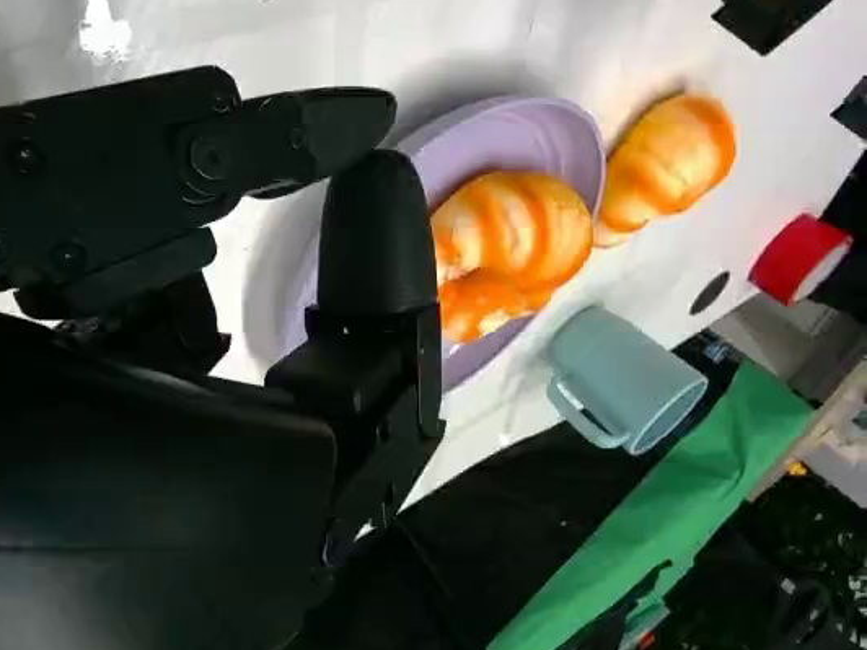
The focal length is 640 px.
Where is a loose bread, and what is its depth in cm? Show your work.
Pixel: (670, 158)
Edges: (627, 127), (690, 205)
Apparent size = √((690 − 627)² + (205 − 127)²) = 100 px
Physical size ≈ 5.9 cm
Depth = focal length × physical size / apparent size = 640 × 5.9 / 100 = 37.8 cm
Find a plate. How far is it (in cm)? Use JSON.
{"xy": [550, 134], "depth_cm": 30.0}
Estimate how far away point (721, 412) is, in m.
1.006
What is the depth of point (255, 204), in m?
0.247
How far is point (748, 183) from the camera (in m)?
0.527
